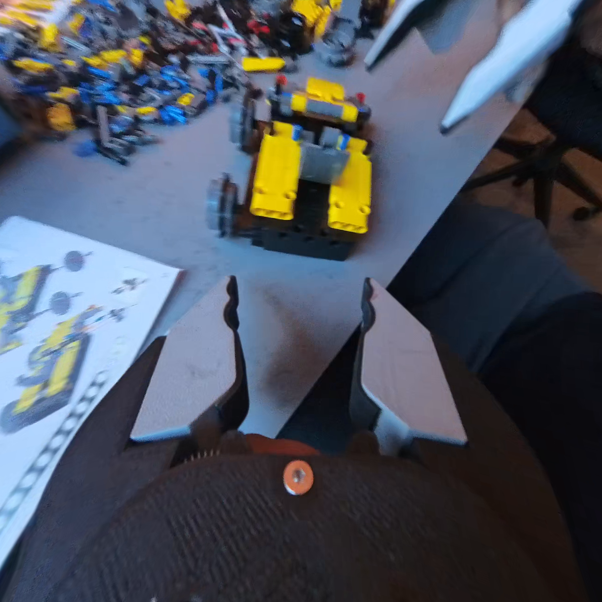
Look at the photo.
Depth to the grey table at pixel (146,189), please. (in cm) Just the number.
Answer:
18.9
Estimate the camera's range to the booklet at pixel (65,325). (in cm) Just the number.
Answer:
14.9
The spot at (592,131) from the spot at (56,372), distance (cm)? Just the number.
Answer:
112.7
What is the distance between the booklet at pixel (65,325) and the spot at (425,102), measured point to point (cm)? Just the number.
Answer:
34.6
